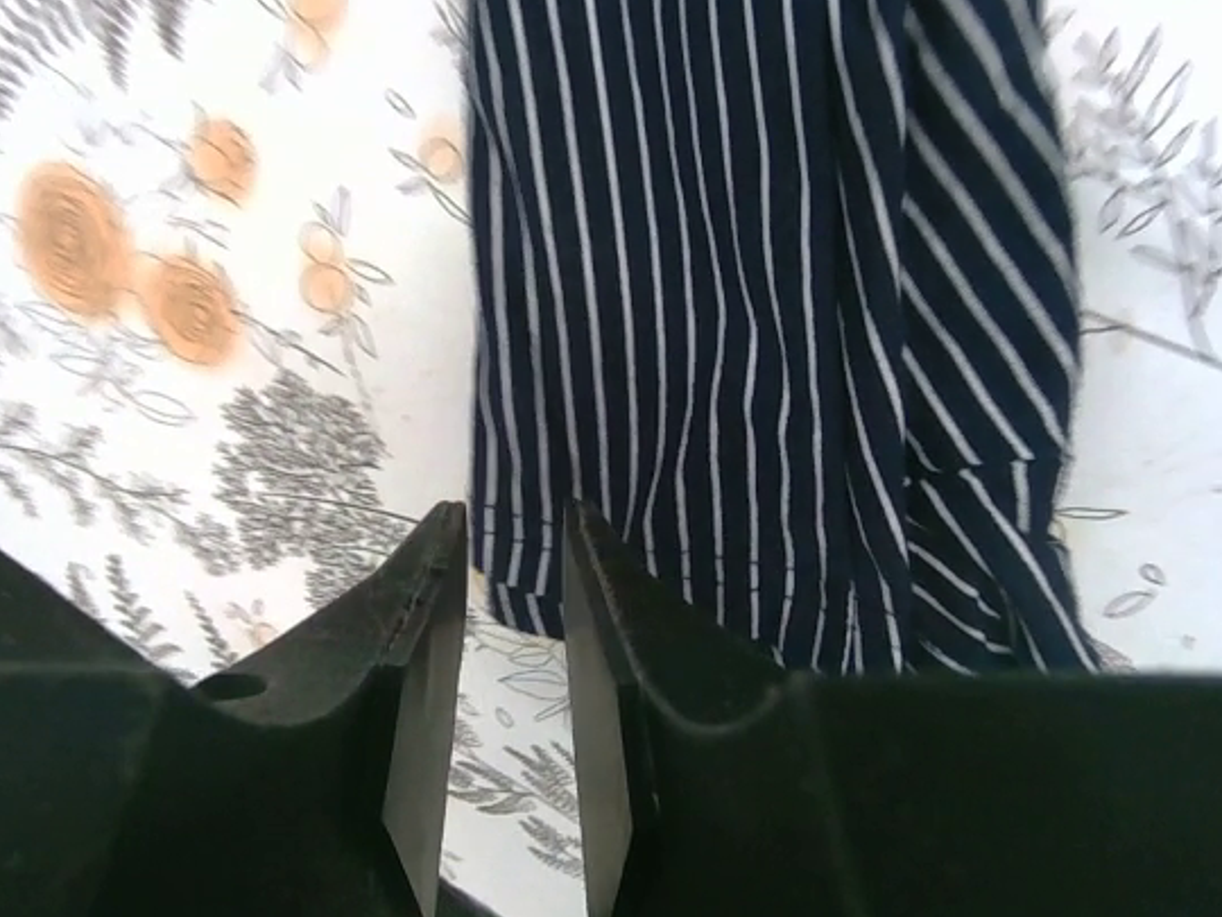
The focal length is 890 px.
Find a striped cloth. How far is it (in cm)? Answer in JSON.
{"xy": [770, 204], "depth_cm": 14.4}
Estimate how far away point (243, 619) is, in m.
0.25
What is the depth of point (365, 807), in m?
0.07
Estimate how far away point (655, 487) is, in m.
0.17
